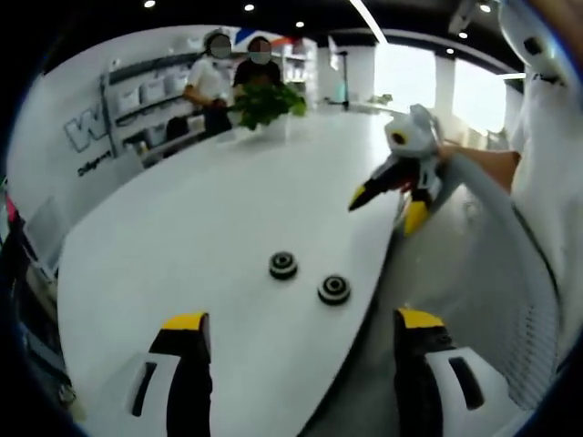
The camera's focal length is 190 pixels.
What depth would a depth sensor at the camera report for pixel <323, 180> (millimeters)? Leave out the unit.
502
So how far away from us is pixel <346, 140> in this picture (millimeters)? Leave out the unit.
805
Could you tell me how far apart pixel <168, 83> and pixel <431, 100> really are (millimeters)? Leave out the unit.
4919
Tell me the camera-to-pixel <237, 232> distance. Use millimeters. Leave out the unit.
362
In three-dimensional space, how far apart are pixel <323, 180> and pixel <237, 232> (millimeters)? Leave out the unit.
268
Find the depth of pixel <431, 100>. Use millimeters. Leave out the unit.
2956
